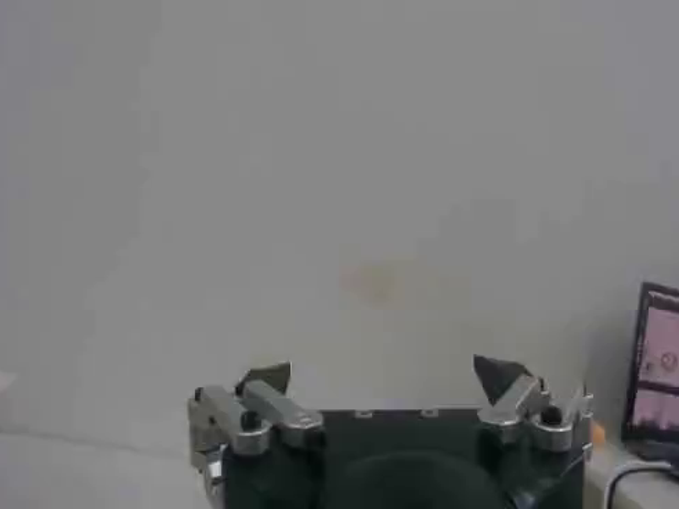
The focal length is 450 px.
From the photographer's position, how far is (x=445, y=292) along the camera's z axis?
731mm

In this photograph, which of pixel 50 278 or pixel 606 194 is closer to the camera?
pixel 50 278

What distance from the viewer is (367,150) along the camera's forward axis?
2.325 ft

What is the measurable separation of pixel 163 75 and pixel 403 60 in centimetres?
36.1

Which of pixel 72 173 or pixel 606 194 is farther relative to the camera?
pixel 606 194

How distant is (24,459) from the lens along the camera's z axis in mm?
602

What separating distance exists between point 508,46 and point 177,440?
813 mm

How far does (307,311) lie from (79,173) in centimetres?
38.8

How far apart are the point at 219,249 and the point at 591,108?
65.6 cm

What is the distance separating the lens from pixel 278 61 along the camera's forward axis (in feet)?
2.261

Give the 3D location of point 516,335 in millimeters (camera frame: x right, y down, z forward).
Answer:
(300, 137, 746)

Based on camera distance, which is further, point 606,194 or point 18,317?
point 606,194

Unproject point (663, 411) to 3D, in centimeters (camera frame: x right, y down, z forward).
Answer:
(51.5, 24.9, 67.9)

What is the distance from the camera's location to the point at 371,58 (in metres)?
0.703

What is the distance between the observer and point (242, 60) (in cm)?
68.4

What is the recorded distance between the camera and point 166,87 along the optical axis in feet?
2.215

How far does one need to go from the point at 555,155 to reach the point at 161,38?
64.3 cm

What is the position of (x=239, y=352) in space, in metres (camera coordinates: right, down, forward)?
(-0.153, 0.150, 0.702)

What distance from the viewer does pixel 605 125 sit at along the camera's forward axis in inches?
29.36

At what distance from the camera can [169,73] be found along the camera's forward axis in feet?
2.212

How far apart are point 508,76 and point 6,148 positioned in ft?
2.505
